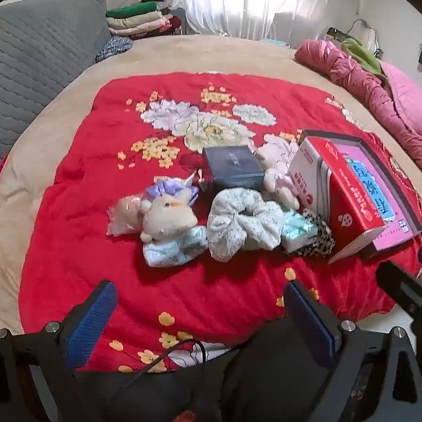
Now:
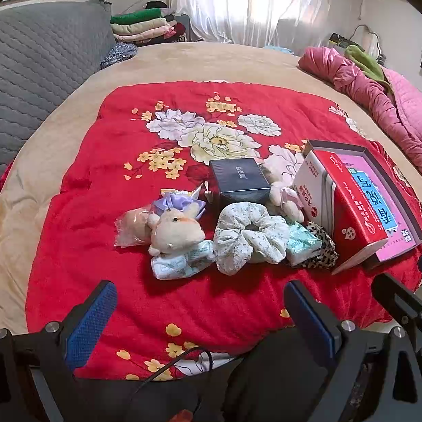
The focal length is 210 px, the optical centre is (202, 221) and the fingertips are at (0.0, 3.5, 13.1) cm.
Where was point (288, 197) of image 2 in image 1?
[283, 184]
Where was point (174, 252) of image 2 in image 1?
[166, 238]
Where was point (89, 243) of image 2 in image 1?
[81, 232]
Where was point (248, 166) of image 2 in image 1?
[242, 153]
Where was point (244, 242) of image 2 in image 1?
[238, 227]
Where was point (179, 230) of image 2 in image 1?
[171, 215]
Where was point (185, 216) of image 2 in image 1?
[177, 201]
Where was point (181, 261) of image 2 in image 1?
[173, 247]
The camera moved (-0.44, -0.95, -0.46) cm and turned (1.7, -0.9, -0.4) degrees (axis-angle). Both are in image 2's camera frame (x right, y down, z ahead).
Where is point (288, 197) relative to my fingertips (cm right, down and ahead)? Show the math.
Match in image 1: (283, 184)
Lens distortion: small
With the camera's turn undone = (283, 184) rotated by (-1.7, 0.9, 0.4) degrees = (287, 191)
Parallax in y = 191 - 197 = -6 px, too small to triangulate
Depth: about 27.2 cm
Right of the camera: about 12.0 cm
Down from the camera: about -3.4 cm
Offset = (right, down, depth) - fingertips = (12.0, -3.4, 27.2) - (0.0, 3.5, 13.1) = (12.0, -6.9, 14.1) cm
Is that point where the fingertips would close? no
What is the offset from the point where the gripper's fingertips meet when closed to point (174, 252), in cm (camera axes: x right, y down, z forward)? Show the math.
Match in image 1: (166, 238)
Lens distortion: small
With the camera's turn undone = (166, 238) rotated by (-1.7, 0.9, 0.4) degrees = (169, 244)
Parallax in y = 244 - 252 = -8 px, too small to triangulate
Depth: about 22.0 cm
Right of the camera = (x - centre x) * depth / focal length = (174 - 202) * 22.0 / 210 = -2.9 cm
Down from the camera = (y - centre y) * depth / focal length = (252 - 221) * 22.0 / 210 = 3.2 cm
Offset = (right, down, depth) - fingertips = (-2.9, 3.2, 22.0) - (0.0, 3.5, 13.1) = (-2.9, -0.3, 8.9) cm
Is that point where the fingertips would close? no
